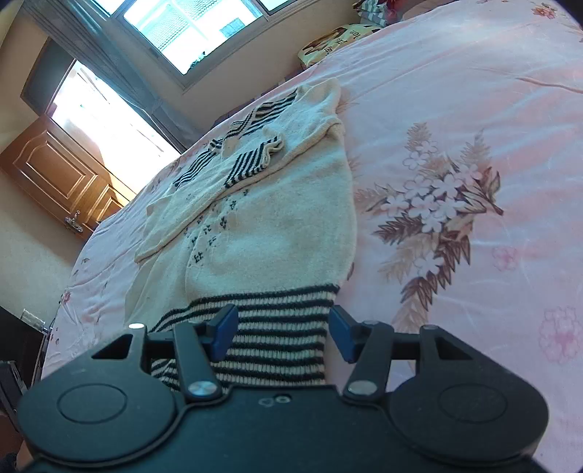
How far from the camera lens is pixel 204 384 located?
0.194 feet

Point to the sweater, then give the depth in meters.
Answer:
(276, 233), 0.263 meters

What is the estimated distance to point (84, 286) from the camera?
2.125 ft

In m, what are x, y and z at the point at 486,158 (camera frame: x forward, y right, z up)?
(0.167, 0.161, 0.073)

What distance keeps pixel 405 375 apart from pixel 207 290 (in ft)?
0.65

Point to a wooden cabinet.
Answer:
[61,174]

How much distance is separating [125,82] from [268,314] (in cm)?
212.1

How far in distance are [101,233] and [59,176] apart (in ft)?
5.53

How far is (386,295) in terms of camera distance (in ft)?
0.56

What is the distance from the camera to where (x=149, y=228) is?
1.602ft

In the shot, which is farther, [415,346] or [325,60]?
[325,60]

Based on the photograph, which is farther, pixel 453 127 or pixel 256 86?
pixel 256 86

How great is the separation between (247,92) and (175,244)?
1811 mm

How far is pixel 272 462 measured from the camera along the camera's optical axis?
0.04 m

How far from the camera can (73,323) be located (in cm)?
56.4

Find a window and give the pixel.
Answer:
(196, 28)

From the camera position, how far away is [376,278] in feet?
0.59

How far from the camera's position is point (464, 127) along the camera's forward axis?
193mm

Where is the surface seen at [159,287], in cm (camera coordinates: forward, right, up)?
(35.3, -17.7, -5.4)

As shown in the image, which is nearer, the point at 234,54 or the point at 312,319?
the point at 312,319
